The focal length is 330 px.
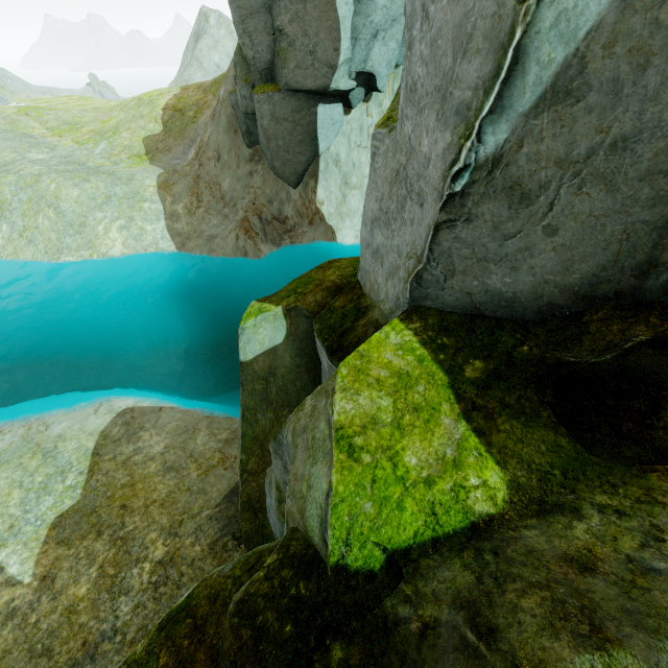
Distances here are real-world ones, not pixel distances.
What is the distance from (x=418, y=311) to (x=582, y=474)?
2.34m

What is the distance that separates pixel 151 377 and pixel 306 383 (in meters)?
16.1

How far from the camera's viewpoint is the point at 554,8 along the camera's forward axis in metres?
2.20

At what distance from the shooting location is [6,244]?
72.5 feet

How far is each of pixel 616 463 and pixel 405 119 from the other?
446cm

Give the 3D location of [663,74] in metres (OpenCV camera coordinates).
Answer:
(2.21, -1.74, 2.24)

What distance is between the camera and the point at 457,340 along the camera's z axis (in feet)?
13.2

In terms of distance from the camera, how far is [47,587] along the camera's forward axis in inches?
324

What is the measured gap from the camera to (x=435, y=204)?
11.5 ft

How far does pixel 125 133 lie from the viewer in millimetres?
28719

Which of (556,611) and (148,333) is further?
(148,333)

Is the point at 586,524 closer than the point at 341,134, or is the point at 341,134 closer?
the point at 586,524

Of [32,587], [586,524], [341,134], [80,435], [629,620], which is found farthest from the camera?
[341,134]

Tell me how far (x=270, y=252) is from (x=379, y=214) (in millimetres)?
17057

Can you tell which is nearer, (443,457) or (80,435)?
(443,457)

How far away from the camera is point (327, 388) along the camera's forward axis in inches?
153

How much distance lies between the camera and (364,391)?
3.63m

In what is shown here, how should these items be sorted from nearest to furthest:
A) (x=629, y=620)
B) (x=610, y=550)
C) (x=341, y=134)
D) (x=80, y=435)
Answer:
(x=629, y=620) → (x=610, y=550) → (x=80, y=435) → (x=341, y=134)

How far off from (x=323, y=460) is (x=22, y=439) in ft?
44.6

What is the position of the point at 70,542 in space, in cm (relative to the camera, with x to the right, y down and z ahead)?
(-706, 558, 895)

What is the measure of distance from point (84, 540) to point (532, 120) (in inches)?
500

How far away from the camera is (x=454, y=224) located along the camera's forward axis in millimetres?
3518

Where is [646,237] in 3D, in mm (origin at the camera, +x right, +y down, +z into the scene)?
(2747, -849, 2936)
